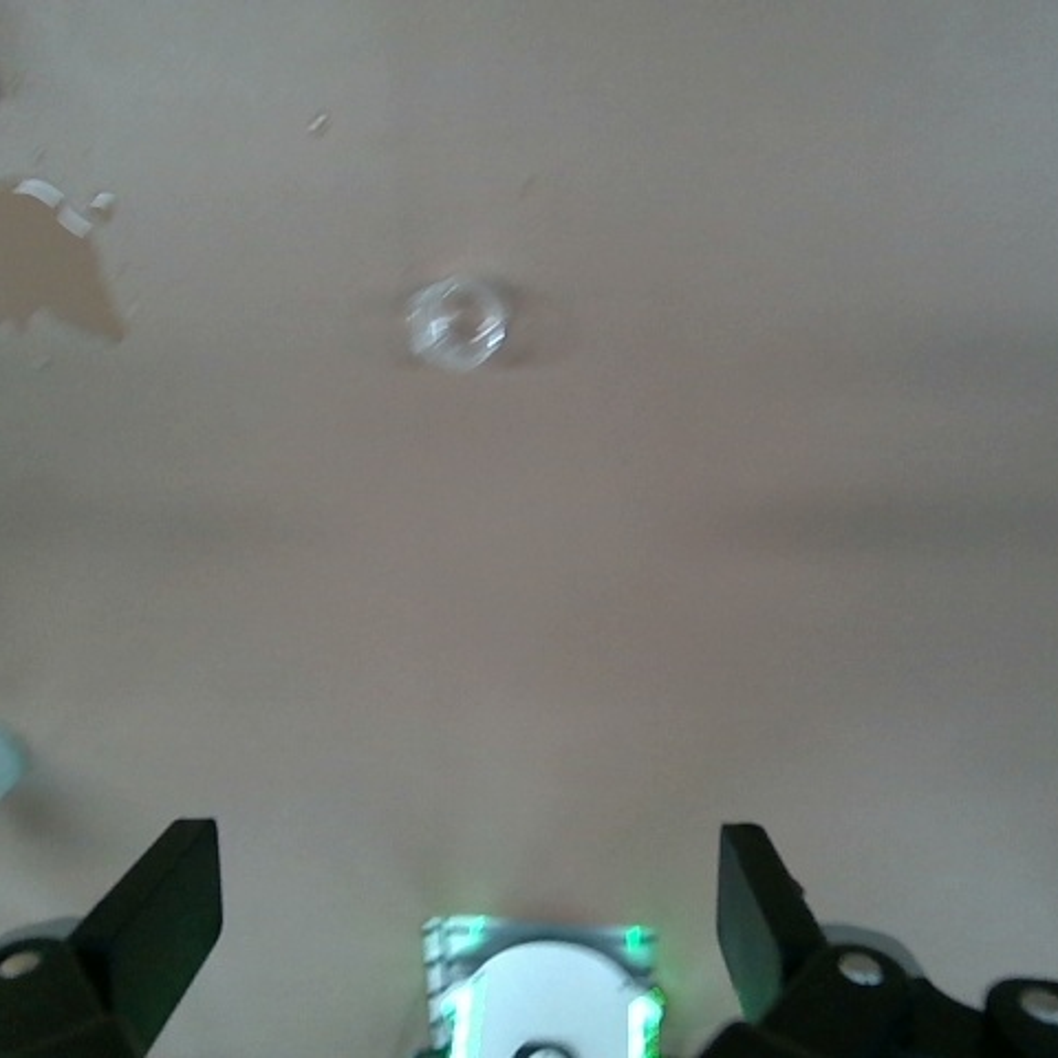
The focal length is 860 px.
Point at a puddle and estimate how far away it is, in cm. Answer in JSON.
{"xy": [9, 236], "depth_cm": 52.8}
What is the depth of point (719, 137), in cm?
47.4
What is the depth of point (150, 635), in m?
0.64
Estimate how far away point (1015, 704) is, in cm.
60.3
